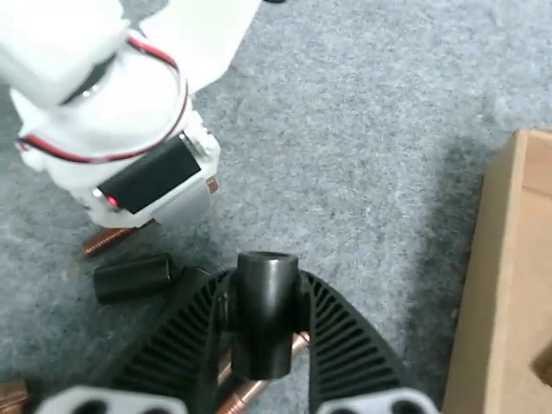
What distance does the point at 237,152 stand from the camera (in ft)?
0.752

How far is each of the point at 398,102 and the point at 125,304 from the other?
0.664 ft

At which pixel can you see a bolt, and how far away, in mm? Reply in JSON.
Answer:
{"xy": [113, 241], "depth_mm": 190}

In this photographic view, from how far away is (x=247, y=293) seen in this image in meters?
0.117

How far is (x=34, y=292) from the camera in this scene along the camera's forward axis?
18.2 centimetres

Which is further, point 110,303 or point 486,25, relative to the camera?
point 486,25

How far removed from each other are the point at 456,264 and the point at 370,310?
5.3cm

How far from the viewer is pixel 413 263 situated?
7.85 inches

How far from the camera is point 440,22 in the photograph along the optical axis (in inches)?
11.83

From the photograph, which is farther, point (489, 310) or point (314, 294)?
point (489, 310)

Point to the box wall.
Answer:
(509,285)

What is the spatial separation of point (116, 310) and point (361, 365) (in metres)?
0.134

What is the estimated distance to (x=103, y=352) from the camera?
171 millimetres

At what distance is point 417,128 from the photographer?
24.6cm

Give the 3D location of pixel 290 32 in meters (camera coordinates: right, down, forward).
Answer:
(0.003, -0.129, 0.286)

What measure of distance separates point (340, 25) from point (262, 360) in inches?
10.19

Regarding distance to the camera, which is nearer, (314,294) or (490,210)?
(314,294)

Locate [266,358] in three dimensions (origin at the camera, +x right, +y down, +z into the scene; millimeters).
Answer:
(-6, 45, 116)

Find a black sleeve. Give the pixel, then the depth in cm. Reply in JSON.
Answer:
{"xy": [263, 315], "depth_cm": 11.6}

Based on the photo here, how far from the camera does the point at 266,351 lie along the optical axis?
4.57 inches
